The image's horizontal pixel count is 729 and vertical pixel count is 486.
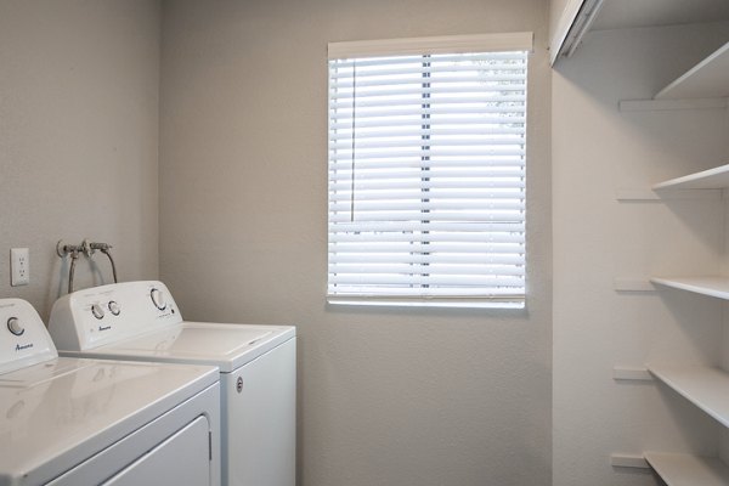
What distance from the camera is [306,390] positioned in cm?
200

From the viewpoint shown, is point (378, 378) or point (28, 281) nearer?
point (28, 281)

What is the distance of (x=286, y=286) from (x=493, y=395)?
1053mm

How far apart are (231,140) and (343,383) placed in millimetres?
1263

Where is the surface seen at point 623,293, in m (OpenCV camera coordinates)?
(1.07, 0.21, 1.78)

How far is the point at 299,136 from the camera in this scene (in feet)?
6.57

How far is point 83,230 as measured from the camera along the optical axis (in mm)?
1679

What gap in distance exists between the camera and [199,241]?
2090 millimetres

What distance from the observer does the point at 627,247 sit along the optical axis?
177 cm

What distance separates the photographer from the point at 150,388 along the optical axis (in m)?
1.05

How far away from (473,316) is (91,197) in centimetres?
166

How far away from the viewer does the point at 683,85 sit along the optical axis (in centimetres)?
156

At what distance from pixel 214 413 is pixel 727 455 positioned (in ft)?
6.24

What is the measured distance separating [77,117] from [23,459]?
4.49ft

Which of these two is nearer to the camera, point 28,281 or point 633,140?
point 28,281

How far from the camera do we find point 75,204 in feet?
5.39

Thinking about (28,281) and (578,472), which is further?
(578,472)

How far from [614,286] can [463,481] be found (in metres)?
1.07

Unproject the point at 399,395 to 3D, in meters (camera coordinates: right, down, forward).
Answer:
(0.16, 0.69, 1.94)

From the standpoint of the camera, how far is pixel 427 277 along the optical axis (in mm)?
1927

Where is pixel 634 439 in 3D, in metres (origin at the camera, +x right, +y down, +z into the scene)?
(1.11, 0.80, 1.76)
